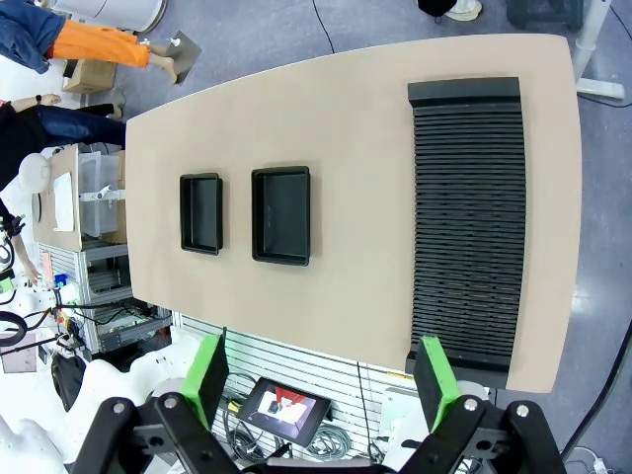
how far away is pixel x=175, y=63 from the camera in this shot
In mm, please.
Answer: 2023 mm
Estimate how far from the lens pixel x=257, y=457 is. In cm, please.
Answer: 107.5 cm
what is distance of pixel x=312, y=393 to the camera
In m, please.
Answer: 0.915 m
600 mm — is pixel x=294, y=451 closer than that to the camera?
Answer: nope
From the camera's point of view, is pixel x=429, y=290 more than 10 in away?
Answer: yep
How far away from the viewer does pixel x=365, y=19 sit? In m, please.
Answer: 1.409 m
